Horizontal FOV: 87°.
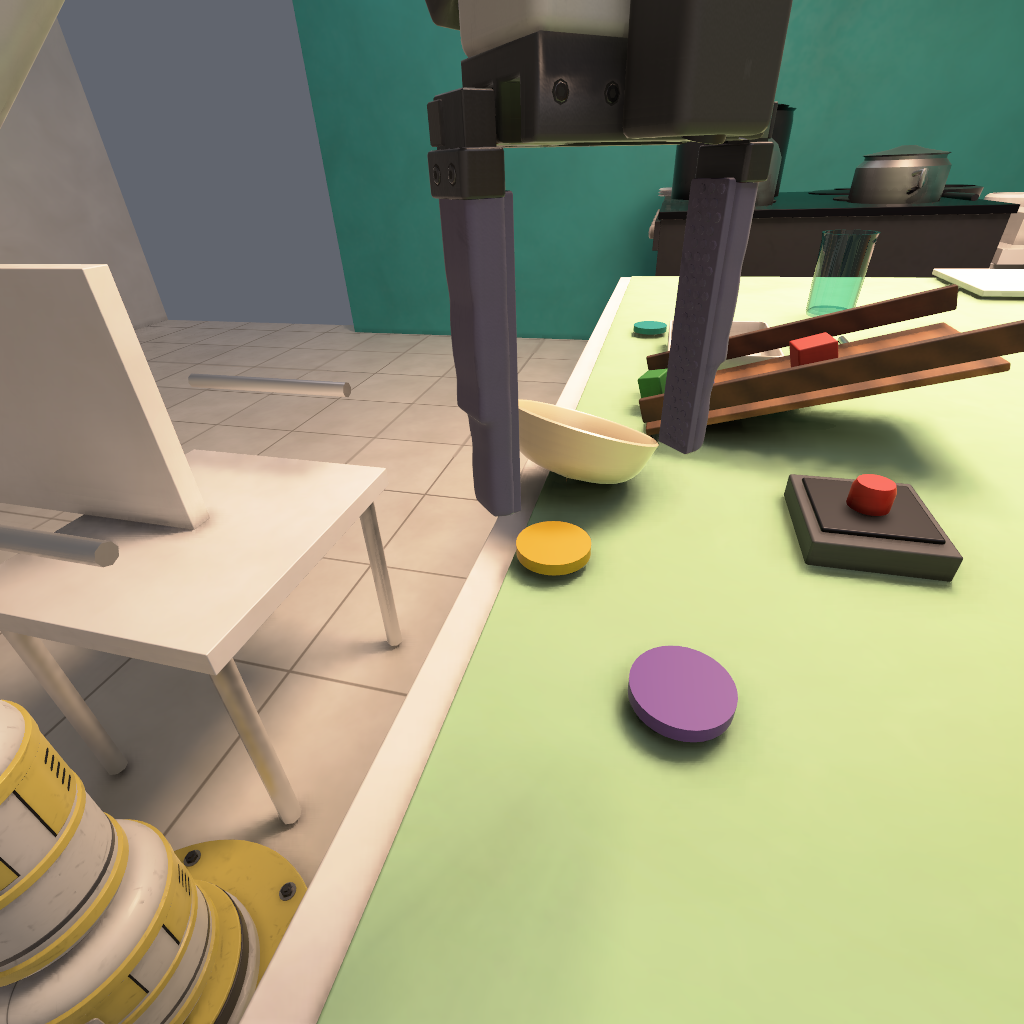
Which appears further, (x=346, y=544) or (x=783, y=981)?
(x=346, y=544)

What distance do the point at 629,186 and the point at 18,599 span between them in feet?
11.027

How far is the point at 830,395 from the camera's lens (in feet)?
1.619

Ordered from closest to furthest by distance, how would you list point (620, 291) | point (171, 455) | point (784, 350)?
point (784, 350), point (171, 455), point (620, 291)

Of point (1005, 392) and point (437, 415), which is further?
point (437, 415)

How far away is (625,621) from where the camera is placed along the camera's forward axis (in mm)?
338

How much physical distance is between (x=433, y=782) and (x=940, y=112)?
3.787 m

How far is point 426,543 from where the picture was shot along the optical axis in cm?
170.1

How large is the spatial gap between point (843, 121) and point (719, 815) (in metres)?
3.621

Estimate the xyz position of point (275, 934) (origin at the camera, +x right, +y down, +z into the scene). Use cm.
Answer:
(-35.1, 62.7, 79.7)

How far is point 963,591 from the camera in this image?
1.149ft

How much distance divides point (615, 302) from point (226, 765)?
1.252 meters

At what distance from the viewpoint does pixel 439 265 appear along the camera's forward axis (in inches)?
141.85

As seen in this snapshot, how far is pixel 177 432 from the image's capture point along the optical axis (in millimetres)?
2530

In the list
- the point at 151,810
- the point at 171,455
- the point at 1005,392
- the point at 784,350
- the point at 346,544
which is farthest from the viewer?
the point at 346,544

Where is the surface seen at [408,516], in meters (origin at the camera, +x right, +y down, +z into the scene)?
(-0.355, 0.015, 1.839)

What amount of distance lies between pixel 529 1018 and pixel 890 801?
17.7 cm

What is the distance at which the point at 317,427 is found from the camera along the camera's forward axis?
2.520 meters

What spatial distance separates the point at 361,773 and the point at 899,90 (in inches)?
145.75

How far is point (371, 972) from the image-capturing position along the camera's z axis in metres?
0.194

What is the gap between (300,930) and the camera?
212 mm

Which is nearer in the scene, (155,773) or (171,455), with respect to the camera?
(171,455)

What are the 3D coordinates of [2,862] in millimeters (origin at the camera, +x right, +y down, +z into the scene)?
(-435, 299, 458)
